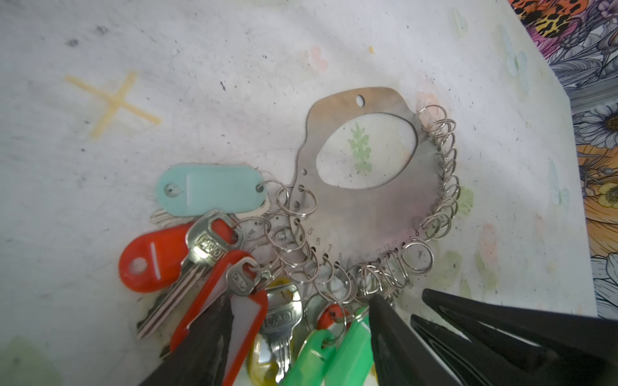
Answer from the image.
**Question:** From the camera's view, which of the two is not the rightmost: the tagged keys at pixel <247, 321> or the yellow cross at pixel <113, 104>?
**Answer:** the yellow cross

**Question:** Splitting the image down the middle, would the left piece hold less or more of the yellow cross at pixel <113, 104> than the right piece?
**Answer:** more

